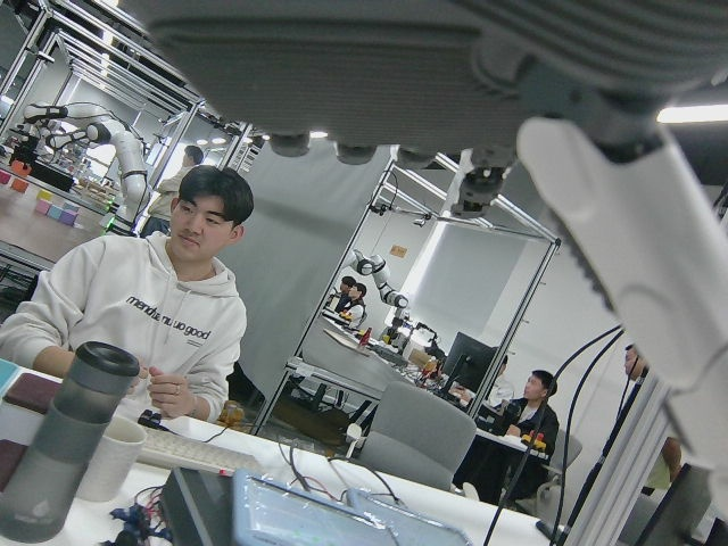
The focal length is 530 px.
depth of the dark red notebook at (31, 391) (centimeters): 66.3
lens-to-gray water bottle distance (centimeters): 60.7
